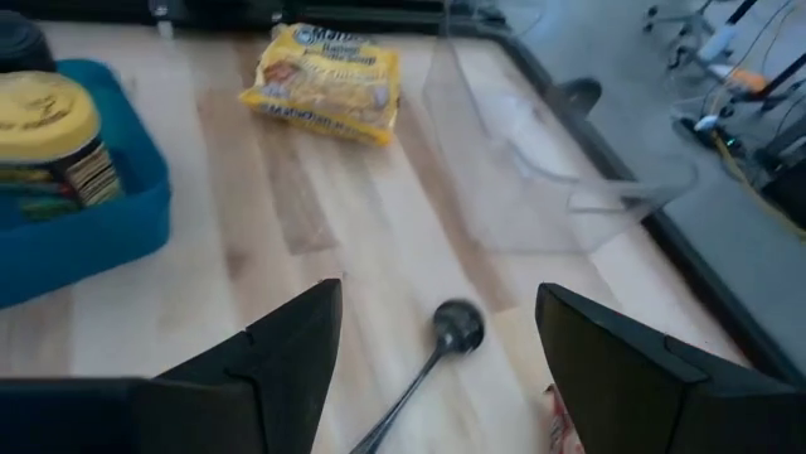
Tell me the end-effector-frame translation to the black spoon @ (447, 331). right 2.0cm / down 11.2cm / forward 14.8cm
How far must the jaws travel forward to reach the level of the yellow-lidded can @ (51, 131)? roughly 8.8cm
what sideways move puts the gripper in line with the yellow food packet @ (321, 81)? left 8.3cm
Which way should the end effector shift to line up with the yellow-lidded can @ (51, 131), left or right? left
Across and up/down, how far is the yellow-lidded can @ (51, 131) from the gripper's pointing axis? left 16.8cm / up 3.3cm
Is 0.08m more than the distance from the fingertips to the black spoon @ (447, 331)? no
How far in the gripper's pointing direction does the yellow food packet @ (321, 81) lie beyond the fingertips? roughly 28.5cm
